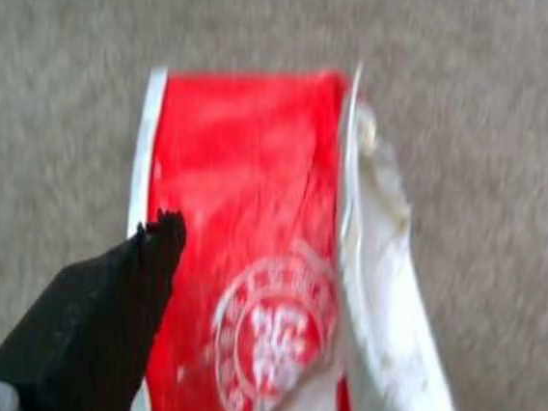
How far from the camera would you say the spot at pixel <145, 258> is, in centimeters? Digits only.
10.6
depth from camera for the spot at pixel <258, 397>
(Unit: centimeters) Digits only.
12.5
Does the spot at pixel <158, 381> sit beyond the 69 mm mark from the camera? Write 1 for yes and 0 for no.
1
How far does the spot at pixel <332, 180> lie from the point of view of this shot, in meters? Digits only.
0.145
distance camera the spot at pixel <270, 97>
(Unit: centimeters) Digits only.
16.4
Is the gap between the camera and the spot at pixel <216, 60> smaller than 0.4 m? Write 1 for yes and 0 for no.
1
